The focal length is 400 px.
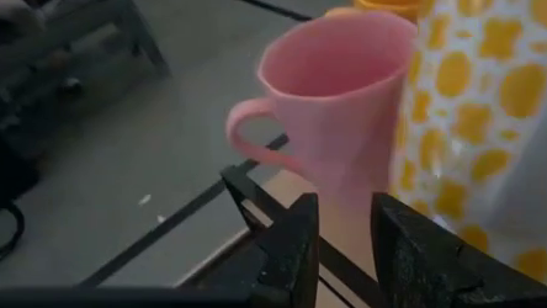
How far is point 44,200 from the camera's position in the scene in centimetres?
212.9

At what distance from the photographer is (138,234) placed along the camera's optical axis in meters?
1.756

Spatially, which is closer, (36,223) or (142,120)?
(36,223)

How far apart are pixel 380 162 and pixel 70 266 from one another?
183.3cm

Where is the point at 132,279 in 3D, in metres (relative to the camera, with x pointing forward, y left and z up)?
(1.602, 0.537, -0.480)

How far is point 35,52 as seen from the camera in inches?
96.77

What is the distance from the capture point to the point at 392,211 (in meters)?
0.090

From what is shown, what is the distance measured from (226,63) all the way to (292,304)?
2.633 metres

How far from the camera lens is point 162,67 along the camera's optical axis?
2756mm

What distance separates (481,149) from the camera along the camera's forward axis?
0.103 metres

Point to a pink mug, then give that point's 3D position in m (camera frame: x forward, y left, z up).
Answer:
(334, 104), at (0.185, -0.029, 0.023)

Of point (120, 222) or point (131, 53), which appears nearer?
point (120, 222)

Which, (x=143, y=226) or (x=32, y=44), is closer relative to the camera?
(x=143, y=226)

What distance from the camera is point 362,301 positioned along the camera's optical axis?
7.12 inches

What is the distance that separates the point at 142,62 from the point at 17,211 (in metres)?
1.335

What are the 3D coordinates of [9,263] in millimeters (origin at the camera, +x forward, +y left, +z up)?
(1877, 1157, -479)

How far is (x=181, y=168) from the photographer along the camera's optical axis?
1.988 meters

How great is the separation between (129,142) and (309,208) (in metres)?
2.325
